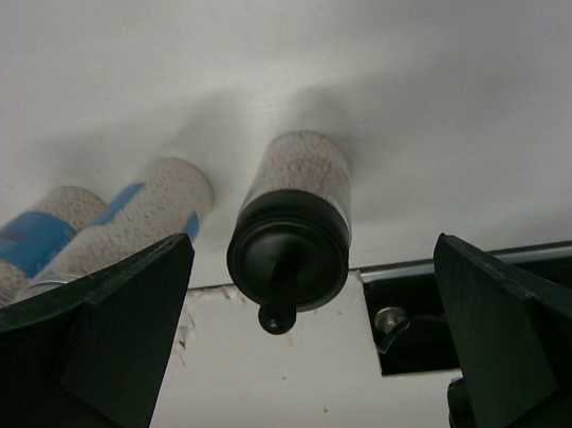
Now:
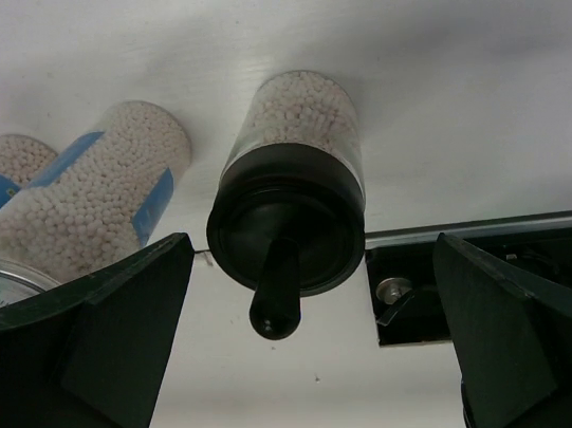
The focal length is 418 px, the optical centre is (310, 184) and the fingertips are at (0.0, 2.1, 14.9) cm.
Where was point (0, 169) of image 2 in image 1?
[60, 214]
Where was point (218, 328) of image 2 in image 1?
[234, 357]
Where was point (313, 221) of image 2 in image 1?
[308, 248]
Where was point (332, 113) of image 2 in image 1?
[326, 165]
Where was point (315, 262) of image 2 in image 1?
[310, 281]
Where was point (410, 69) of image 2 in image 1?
[391, 128]
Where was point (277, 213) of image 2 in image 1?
[280, 242]
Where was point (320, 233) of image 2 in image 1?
[314, 257]
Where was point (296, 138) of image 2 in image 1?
[298, 186]
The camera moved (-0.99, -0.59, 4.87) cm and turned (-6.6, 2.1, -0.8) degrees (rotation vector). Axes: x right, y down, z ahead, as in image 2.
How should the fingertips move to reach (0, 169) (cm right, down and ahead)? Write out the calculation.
Same point in image 1: (60, 214)
Lens distortion: small
Without the rotation = (60, 214) rotated by (6.6, -2.1, 0.8) degrees = (39, 162)
Shift in x = 39 - 0 = 39 px
Pixels from centre = 39 - 310 = -271 px
Depth = (focal length × move right - pixels from centre × move ahead) / shift = (418 × (-0.99) - (-271) × 4.87) / 39 = (-413.82 - (-1319.77)) / 39 = 905.95 / 39 = 23.2 cm
Right of the camera ≈ -17.5 cm
Down from the camera ≈ -0.8 cm
From the fingertips = (right, down, depth) - fingertips = (-17.5, -0.8, 23.2) - (0.0, 2.1, 14.9) = (-17.5, -2.9, 8.3) cm
Would closing now pinch that exact spot? no
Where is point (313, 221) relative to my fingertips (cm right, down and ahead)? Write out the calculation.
Same point in image 1: (308, 248)
Lens distortion: small
Without the rotation = (308, 248) rotated by (6.6, -2.1, 0.8) degrees = (292, 199)
Shift in y = 199 - 221 = -22 px
Pixels from centre = 199 - 184 = 15 px
Depth = (focal length × move down - pixels from centre × move ahead) / shift = (418 × (-0.59) - 15 × 4.87) / (-22) = (-246.62 - 73.05) / (-22) = -319.67 / (-22) = 14.5 cm
Right of the camera = (x - centre x) × depth / focal length = (313 - 310) × 14.5 / 418 = 0.1 cm
Down from the camera = (y - centre y) × depth / focal length = (221 - 184) × 14.5 / 418 = 1.3 cm
From the fingertips = (right, down, depth) - fingertips = (0.1, 1.3, 14.5) - (0.0, 2.1, 14.9) = (0.1, -0.8, -0.4) cm
Would closing now pinch that exact spot? yes
